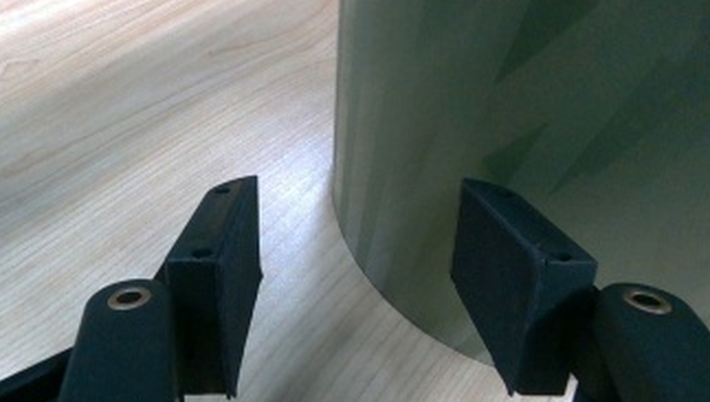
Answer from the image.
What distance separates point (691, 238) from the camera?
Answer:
Approx. 86 millimetres.
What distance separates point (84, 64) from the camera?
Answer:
Approx. 233 millimetres.
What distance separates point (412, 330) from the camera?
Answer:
Approx. 179 millimetres.
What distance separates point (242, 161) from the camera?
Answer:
Approx. 213 millimetres.
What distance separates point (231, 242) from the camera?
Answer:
Approx. 82 millimetres.
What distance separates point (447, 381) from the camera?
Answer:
Approx. 170 millimetres.
